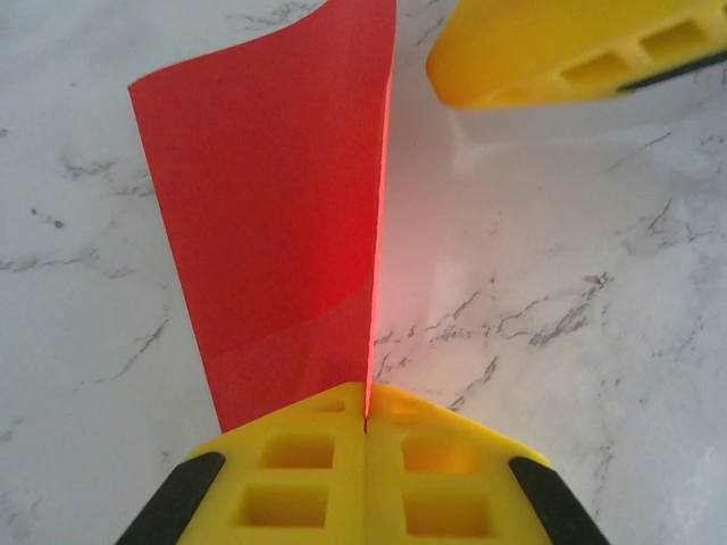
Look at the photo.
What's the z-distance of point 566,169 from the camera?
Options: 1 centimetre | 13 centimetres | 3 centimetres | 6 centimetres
13 centimetres

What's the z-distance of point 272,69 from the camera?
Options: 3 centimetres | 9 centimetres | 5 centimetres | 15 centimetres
15 centimetres

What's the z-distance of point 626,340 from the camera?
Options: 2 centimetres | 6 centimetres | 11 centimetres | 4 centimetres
11 centimetres

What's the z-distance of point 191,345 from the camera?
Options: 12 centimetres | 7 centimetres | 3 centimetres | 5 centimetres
12 centimetres

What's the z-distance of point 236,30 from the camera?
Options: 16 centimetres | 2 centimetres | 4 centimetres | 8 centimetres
16 centimetres

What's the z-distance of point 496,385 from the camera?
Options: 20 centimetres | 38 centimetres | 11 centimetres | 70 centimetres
11 centimetres

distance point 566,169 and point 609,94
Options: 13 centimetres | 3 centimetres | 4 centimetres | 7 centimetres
4 centimetres

